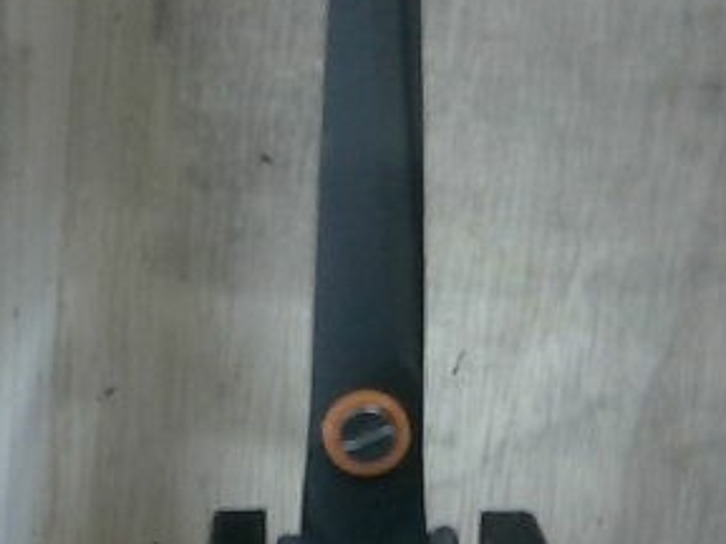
**Question:** Work out how far the spot at x=689, y=308 is from the camera's viewpoint.
**Answer:** ~0.21 meters

**Question:** Looking at this photo, what's the depth of the spot at x=39, y=426?
**Answer:** ~0.20 meters

**Question:** how far away is the spot at x=127, y=288 from the camera in this shot
**Answer:** ~0.21 meters

**Question:** From the camera, how far is the spot at x=28, y=280?
**Answer:** ~0.19 meters

**Question:** From the camera, how far is the spot at x=709, y=381?
**Answer:** ~0.21 meters

**Question:** Range to the spot at x=18, y=530?
**Answer:** ~0.20 meters

**Question:** Does the spot at x=127, y=396 sit beyond the 0.4 meters mark from the camera?
**Answer:** no

